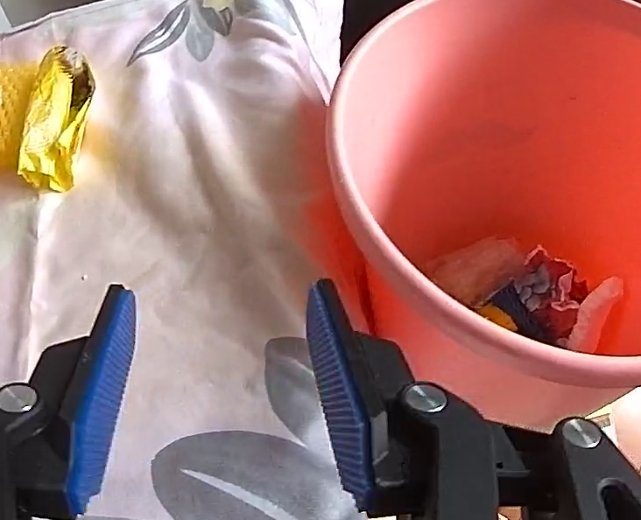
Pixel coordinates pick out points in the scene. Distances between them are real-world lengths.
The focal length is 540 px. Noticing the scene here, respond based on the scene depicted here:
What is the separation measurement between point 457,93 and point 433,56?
0.130 feet

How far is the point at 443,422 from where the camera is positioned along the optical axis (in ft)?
0.264

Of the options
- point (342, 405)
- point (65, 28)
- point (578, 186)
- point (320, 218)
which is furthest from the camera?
point (578, 186)

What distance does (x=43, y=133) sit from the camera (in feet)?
0.810

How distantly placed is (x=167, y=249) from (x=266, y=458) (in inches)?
4.13

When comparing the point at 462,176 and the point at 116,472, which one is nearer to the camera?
the point at 116,472

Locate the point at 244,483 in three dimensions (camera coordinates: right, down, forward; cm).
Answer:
(-2.2, 7.7, 17.2)

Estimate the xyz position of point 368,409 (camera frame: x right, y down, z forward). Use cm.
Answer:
(0.8, 2.4, 8.4)

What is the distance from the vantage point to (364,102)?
248 mm

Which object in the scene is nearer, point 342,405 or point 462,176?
point 342,405

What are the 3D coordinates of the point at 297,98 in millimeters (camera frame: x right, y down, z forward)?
(-11, -82, 265)

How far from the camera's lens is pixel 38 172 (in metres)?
0.244

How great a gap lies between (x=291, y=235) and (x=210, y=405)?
2.89 inches

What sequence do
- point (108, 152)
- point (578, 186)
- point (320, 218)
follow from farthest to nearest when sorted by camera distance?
1. point (578, 186)
2. point (108, 152)
3. point (320, 218)

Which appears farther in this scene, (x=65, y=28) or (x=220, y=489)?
(x=65, y=28)

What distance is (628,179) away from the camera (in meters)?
0.308

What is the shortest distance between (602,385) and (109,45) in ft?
1.071

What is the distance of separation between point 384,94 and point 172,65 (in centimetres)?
13.0

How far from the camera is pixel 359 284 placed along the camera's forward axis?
21.8 cm

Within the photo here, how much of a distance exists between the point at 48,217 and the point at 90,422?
20.4 centimetres

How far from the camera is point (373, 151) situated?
27.7 centimetres

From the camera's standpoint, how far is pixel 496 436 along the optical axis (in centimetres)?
8.2

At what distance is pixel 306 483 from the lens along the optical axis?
168 mm
